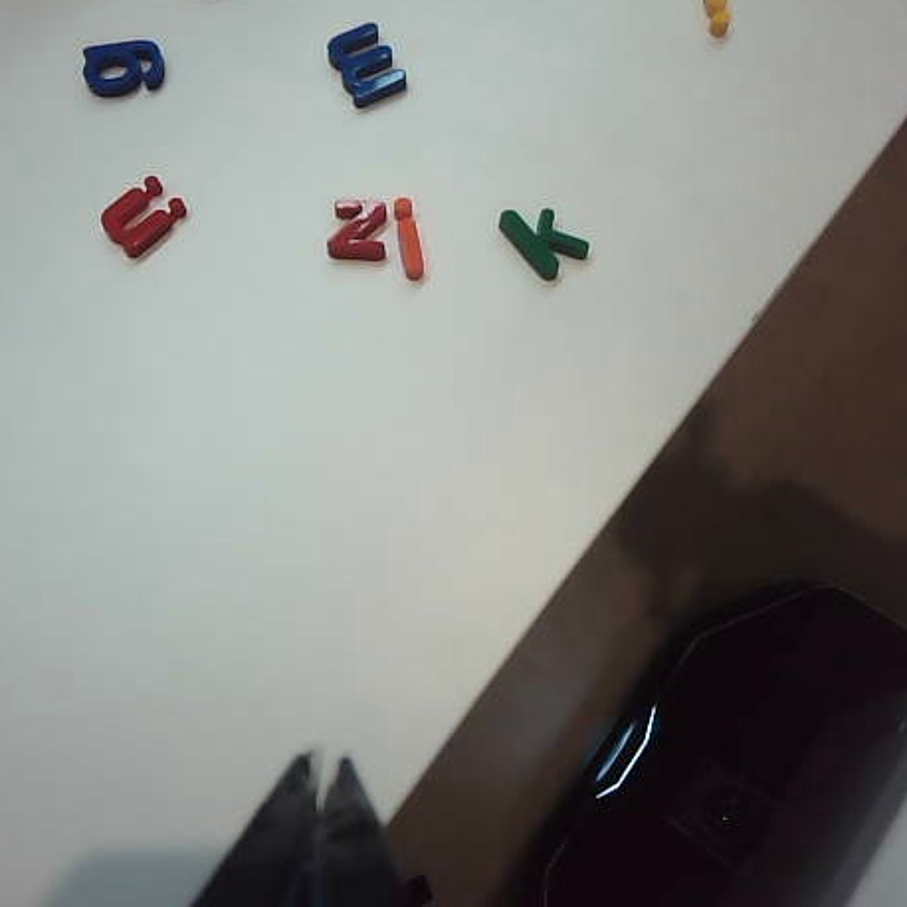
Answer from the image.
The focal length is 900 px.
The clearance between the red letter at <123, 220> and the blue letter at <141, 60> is 44 mm.
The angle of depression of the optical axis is 72°.
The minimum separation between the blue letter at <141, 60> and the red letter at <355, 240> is 94 mm.
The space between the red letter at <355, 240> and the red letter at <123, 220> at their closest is 57 mm.
